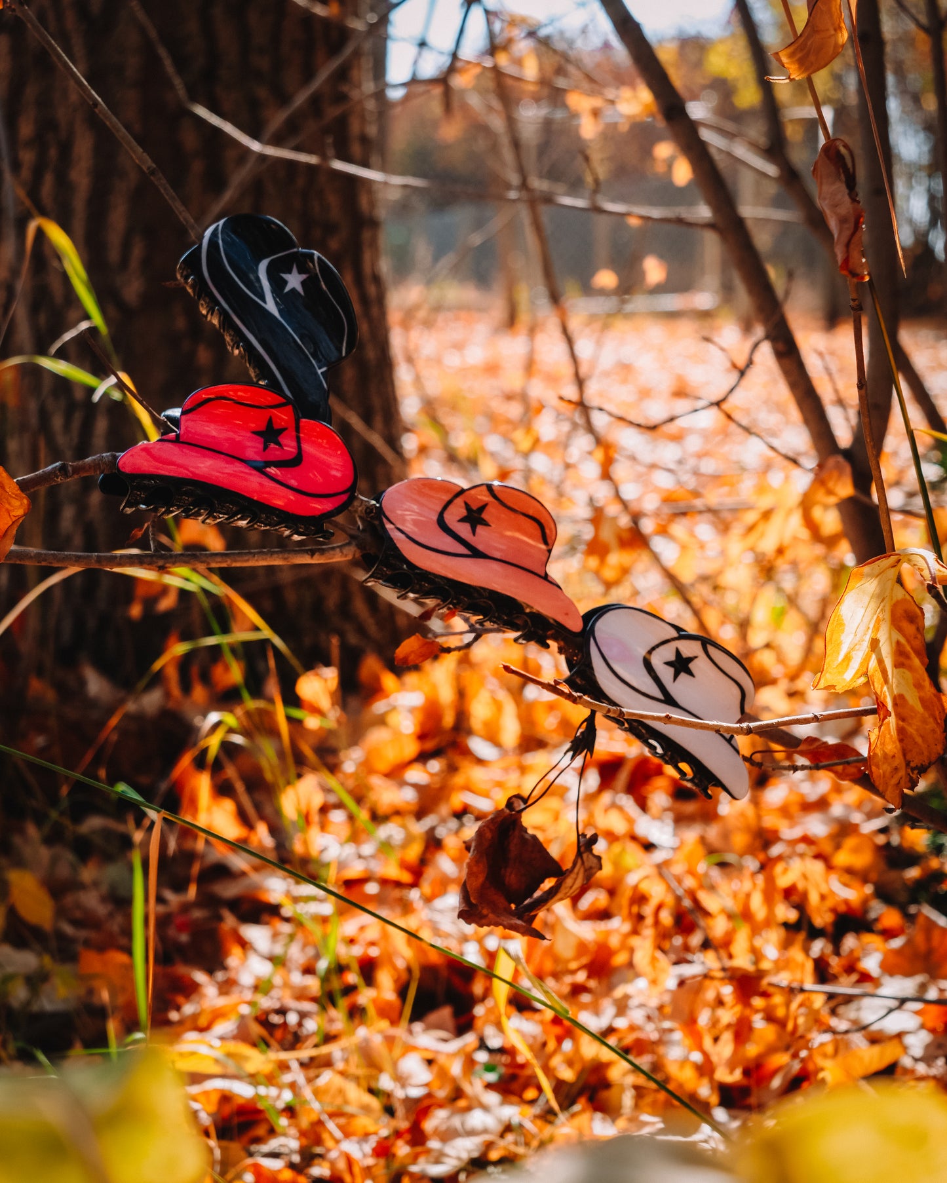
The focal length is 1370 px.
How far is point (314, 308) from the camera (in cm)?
56.6
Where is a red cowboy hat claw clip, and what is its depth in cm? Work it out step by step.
Pixel: (239, 464)
Edge pixels: (99, 478), (353, 466)
Span in the image = √((353 - 99)² + (478 - 466)²) = 254 px
True span ≈ 9.2 cm
Distance from the camera = focal length · true span / span in the image = 1370 · 9.2 / 254 = 49.6 cm
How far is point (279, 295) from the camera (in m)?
0.555
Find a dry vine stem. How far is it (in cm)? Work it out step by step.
Pixel: (688, 723)
Edge pixels: (503, 670), (876, 713)
Span in the image = √((876 - 503)² + (713 - 670)²) = 375 px
True span ≈ 13.9 cm
Distance from the camera = focal length · true span / span in the image = 1370 · 13.9 / 375 = 50.8 cm
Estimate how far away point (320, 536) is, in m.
0.522
